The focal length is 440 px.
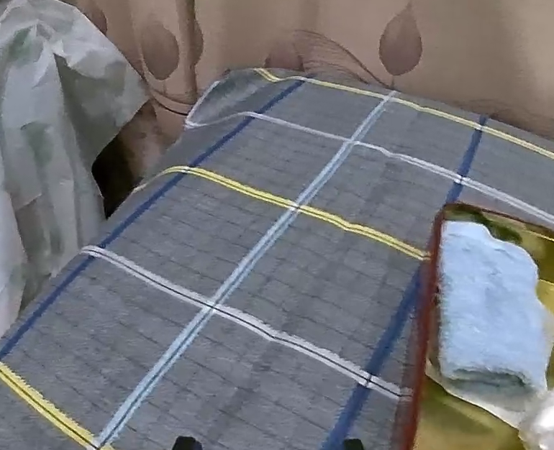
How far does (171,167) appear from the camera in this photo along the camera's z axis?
391mm

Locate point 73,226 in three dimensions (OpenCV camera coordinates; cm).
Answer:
(-36.0, -1.2, 73.2)

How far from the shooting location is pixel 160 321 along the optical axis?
0.847 ft

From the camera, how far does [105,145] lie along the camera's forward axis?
2.642 ft

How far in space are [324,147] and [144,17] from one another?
0.875 ft

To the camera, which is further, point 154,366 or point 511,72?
point 511,72

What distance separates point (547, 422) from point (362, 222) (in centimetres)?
19.3

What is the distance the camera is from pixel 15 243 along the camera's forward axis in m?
0.59

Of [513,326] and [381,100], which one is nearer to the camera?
[513,326]

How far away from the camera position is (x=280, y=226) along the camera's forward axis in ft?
1.05

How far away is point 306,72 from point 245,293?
35.2cm

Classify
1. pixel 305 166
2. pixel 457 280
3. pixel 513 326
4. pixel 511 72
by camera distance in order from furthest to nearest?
pixel 511 72 → pixel 305 166 → pixel 457 280 → pixel 513 326

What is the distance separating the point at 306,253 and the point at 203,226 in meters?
0.08

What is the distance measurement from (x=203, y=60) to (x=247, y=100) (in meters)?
0.07

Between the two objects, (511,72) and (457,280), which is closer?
(457,280)

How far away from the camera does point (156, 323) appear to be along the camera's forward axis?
10.12 inches

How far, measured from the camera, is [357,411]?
214mm

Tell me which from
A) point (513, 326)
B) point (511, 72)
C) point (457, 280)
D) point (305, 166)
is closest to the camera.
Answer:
point (513, 326)

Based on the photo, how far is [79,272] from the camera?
29.0 cm

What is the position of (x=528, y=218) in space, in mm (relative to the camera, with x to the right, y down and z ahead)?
(211, -16, 332)

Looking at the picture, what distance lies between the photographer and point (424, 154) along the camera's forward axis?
392mm

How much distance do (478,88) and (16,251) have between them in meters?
0.66

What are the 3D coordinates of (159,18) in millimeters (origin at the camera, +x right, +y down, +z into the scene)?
(-129, -245, 458)
